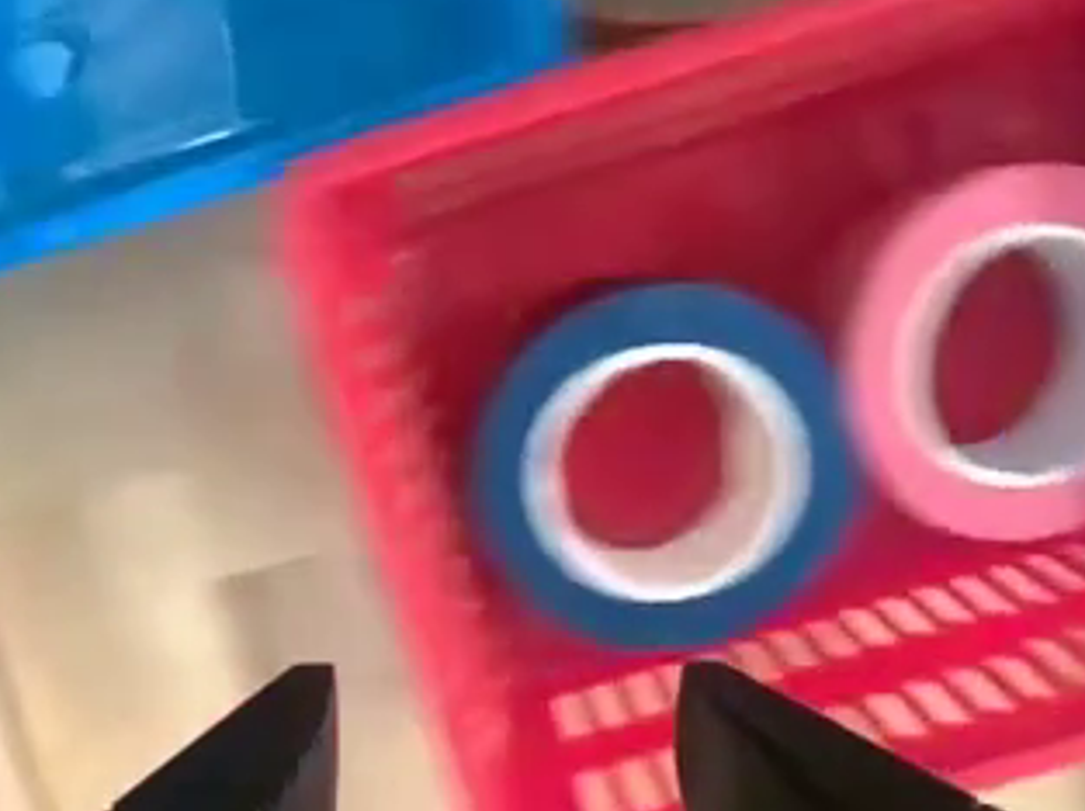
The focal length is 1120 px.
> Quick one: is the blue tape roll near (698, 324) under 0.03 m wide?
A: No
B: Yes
A
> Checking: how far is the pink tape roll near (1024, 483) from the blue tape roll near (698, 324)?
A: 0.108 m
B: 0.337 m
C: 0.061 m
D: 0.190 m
C
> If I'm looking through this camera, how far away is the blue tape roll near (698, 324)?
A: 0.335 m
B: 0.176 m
B
